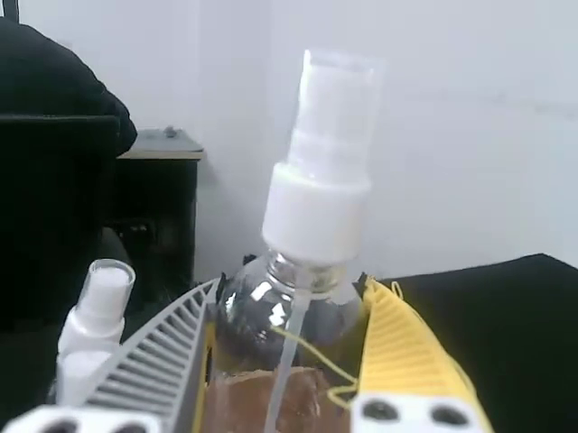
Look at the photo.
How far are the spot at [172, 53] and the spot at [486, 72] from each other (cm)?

Best guess: 129.5 cm.

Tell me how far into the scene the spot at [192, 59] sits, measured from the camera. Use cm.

About 166.1 cm.

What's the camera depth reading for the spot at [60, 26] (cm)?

156.6 cm from the camera.

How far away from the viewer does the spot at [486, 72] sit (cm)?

Looks like 67.7 cm.

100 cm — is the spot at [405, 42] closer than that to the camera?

Yes.

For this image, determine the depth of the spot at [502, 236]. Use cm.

Depth: 69.3 cm.

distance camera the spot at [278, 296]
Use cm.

Roughly 10.5 cm from the viewpoint.

